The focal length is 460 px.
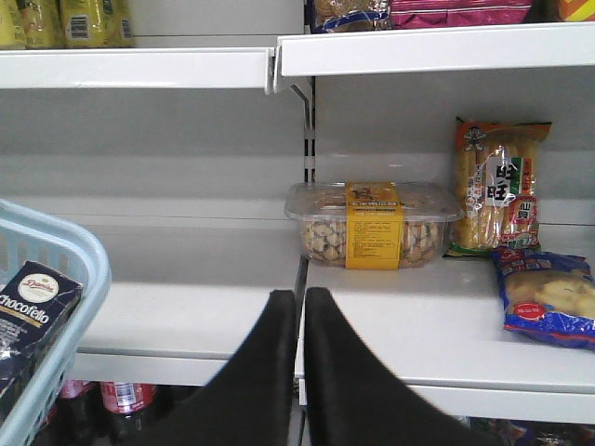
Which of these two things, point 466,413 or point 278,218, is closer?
point 466,413

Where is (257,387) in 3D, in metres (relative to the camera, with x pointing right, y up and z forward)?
(-0.006, -0.028, 0.073)

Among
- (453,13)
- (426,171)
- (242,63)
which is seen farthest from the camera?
(426,171)

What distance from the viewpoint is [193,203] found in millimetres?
803

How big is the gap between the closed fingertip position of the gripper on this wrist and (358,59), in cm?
26.9

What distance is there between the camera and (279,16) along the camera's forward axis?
2.232ft

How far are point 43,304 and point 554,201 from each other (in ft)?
2.341

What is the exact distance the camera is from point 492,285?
598 millimetres

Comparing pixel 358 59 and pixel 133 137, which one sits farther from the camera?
pixel 133 137

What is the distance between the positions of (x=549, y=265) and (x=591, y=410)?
19.0 cm

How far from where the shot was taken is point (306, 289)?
0.601m

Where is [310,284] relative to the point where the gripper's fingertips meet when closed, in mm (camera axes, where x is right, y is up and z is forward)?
(18, -70, 491)

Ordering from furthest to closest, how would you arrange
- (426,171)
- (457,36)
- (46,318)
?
1. (426,171)
2. (457,36)
3. (46,318)

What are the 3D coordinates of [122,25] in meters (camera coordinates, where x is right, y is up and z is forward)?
(-0.252, 0.265, 0.660)

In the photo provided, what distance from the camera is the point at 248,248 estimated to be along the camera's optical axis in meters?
0.729

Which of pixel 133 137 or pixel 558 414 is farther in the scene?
pixel 133 137

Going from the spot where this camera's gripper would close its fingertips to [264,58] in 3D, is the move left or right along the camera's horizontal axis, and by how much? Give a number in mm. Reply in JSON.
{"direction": "left", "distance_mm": 26}

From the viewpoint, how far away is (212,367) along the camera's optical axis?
47.8cm

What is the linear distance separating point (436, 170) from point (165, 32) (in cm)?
47.3

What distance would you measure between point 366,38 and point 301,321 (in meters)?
0.307

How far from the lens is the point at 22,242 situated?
0.365 metres

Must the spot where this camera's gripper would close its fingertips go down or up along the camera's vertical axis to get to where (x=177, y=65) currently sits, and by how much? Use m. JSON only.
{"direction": "up", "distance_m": 0.147}

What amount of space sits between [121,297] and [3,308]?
303mm

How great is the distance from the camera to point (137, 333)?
0.522m

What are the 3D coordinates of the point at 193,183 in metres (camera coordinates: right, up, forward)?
(-0.179, 0.046, 0.790)

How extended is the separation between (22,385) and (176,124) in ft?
1.762

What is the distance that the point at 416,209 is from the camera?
2.020 ft
